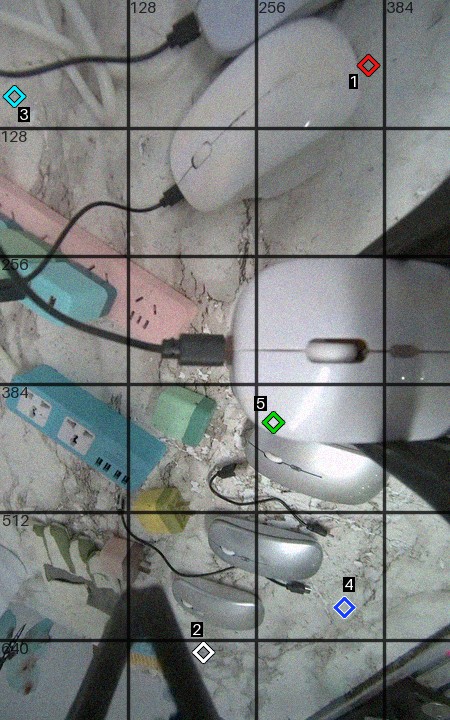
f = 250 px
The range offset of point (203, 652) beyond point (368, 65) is two hundred forty-two millimetres.
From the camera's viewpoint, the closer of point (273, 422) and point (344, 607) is point (273, 422).
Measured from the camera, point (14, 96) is one hundred ninety-one millimetres away.
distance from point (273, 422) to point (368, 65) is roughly two hundred three millimetres
